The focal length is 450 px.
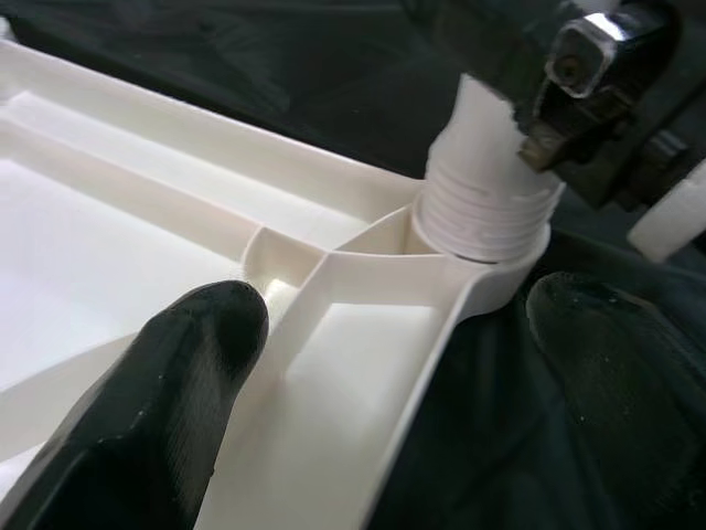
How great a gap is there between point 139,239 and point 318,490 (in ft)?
0.510

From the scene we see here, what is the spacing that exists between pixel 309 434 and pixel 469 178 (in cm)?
11.5

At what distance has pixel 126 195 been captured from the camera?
24.7 centimetres

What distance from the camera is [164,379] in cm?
6.2

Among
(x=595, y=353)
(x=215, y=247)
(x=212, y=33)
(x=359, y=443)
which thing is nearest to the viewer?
(x=595, y=353)

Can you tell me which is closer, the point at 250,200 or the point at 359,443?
the point at 359,443

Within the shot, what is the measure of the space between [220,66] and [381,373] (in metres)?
0.338

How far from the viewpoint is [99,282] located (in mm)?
214

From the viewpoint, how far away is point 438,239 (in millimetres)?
196

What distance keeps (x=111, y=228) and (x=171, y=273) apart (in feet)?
0.166

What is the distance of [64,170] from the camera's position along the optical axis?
26.2 centimetres

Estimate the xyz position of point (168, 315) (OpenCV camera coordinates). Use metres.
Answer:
(-0.032, 0.009, 0.077)

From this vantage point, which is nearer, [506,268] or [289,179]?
[506,268]

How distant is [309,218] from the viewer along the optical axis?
25.5cm

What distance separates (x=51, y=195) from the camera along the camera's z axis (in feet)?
0.829

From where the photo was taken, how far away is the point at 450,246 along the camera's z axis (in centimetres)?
19.4

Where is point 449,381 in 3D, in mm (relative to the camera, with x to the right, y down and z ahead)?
(42, 53, 203)

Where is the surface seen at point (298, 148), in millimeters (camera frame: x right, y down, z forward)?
(-32, -63, 246)

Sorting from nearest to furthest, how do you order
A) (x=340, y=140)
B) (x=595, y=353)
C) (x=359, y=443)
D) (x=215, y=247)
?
(x=595, y=353) → (x=359, y=443) → (x=215, y=247) → (x=340, y=140)

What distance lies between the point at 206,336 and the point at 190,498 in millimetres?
25

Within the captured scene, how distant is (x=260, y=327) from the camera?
0.095m

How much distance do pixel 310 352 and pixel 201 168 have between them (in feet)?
0.511
